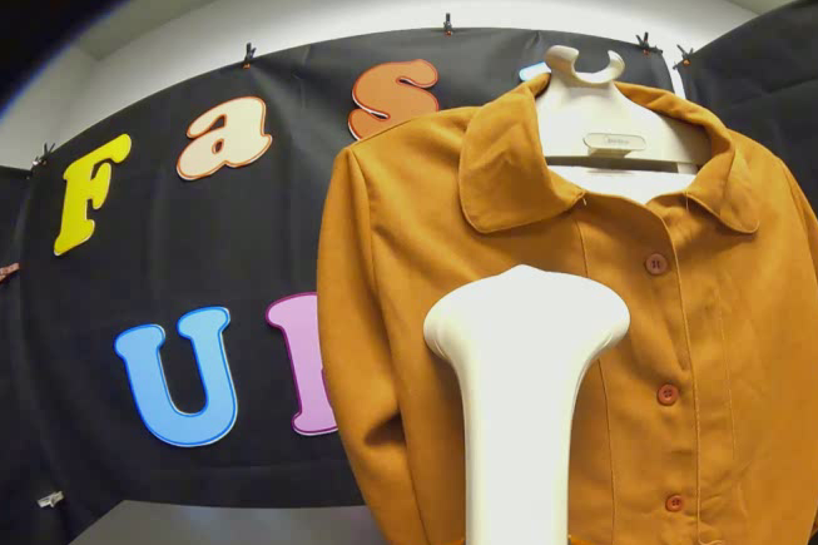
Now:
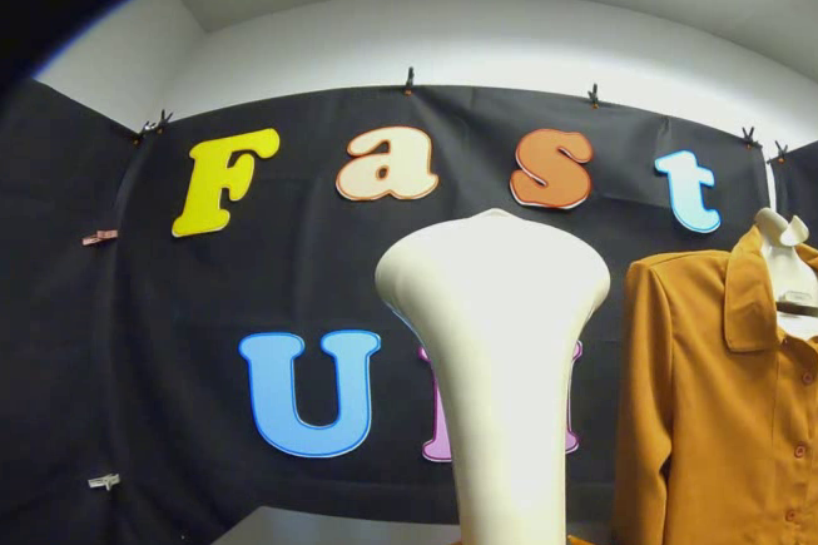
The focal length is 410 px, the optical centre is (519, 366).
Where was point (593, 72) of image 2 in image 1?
[455, 7]
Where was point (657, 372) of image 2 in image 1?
[362, 289]
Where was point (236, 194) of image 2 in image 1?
[98, 202]
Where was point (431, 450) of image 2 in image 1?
[301, 423]
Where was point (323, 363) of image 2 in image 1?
[184, 348]
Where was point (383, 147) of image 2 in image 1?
[220, 122]
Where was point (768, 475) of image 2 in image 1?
[608, 438]
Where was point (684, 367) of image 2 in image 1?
[396, 273]
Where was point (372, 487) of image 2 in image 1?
[255, 471]
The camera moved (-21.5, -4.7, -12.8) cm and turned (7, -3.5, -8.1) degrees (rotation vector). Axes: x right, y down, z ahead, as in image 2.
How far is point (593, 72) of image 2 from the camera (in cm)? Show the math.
Same point in image 1: (455, 7)
Lens distortion: too large to triangulate
Depth by eye ≈ 91.5 cm
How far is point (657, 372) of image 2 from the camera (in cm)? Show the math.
Same point in image 1: (362, 289)
Lens distortion: too large to triangulate
Depth by eye ≈ 38.4 cm
